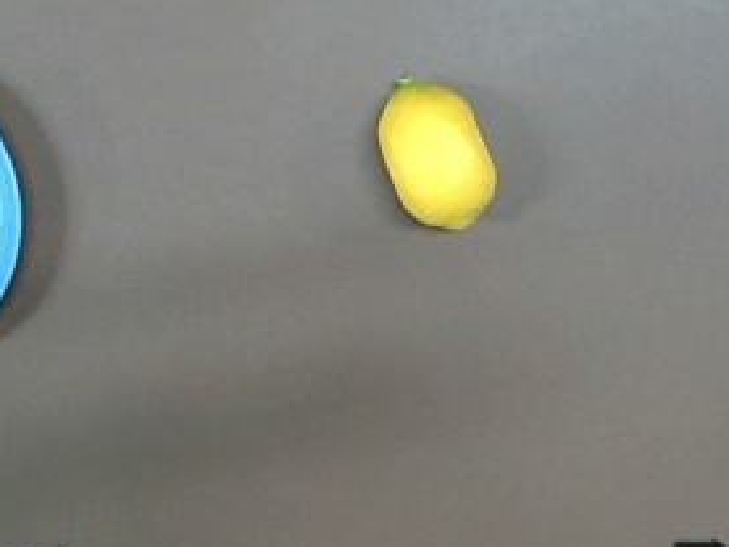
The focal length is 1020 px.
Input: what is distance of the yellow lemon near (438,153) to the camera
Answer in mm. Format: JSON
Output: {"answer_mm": 555}
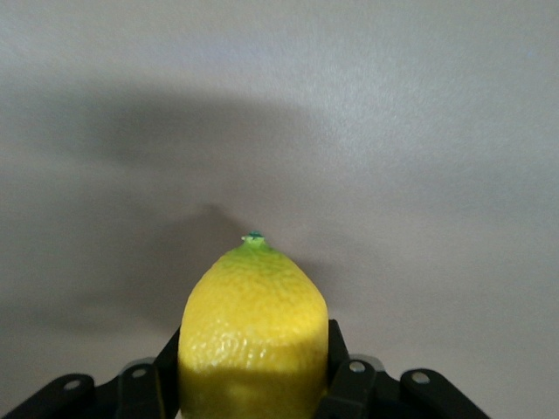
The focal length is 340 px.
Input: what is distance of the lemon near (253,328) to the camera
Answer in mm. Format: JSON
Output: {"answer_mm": 108}
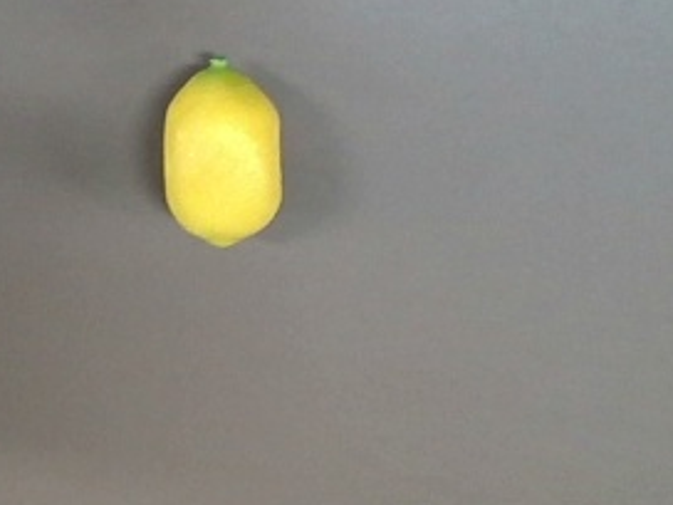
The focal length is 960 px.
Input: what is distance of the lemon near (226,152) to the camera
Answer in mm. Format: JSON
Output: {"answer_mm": 441}
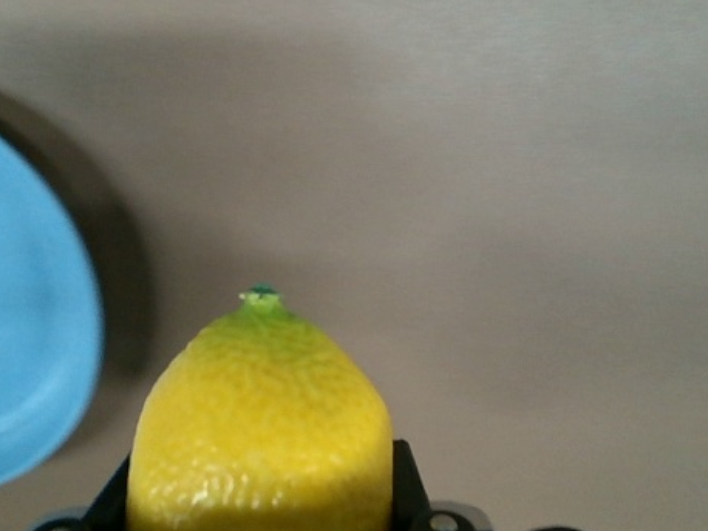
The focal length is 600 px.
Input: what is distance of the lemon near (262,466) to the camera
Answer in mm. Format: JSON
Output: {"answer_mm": 107}
